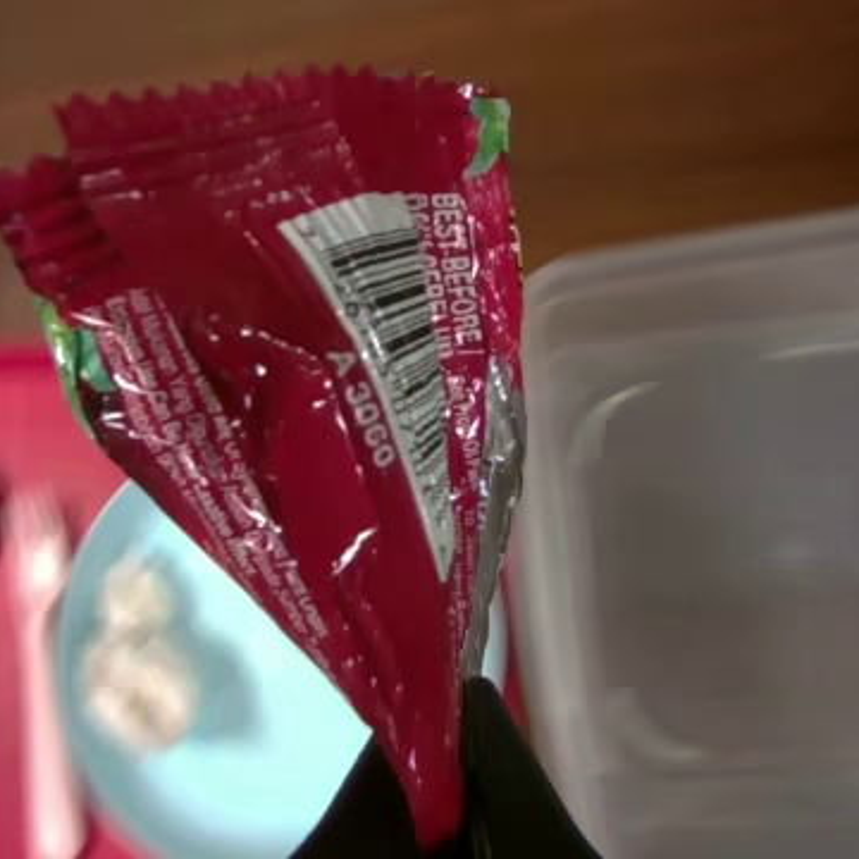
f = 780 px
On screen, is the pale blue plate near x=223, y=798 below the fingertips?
Yes

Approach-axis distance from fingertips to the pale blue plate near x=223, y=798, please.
5.9 inches

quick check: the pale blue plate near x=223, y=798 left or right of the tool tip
Left

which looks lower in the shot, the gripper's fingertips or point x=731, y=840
Point x=731, y=840

